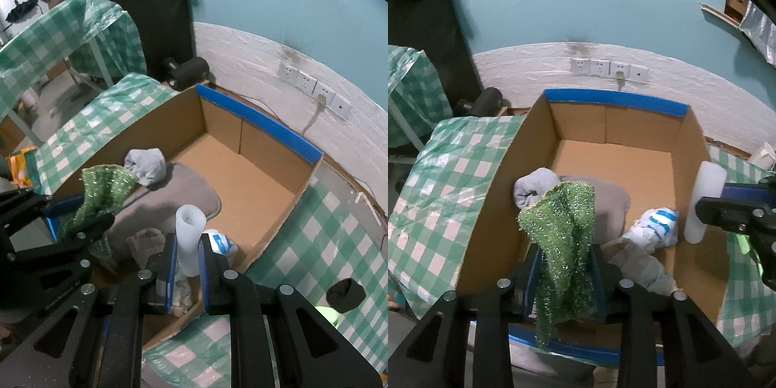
Would the cardboard box at (689,143) be more than 30 cm from the camera in this shot? Return a boolean.
Answer: False
What depth would a depth sensor at the camera report for point (442,229)?
Answer: 25.4 cm
So how far is the cardboard box at (689,143) from point (452,116)?
Answer: 60.0 cm
What's the camera depth reading for point (424,279)?
Answer: 19.6 cm
